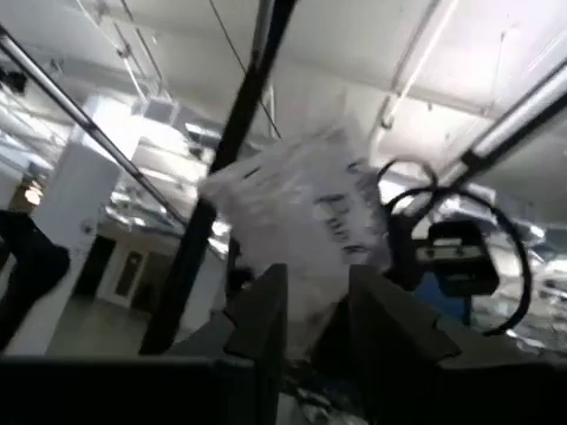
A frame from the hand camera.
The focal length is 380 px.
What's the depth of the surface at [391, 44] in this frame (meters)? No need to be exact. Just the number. 2.8
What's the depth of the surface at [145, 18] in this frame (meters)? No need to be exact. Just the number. 3.2
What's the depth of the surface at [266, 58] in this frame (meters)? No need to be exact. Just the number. 0.6
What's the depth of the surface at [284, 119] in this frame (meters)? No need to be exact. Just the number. 4.0
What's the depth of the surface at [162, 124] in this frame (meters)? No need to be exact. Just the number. 4.1
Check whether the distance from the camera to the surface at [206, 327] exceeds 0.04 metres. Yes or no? yes
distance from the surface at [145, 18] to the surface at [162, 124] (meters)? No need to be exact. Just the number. 1.1
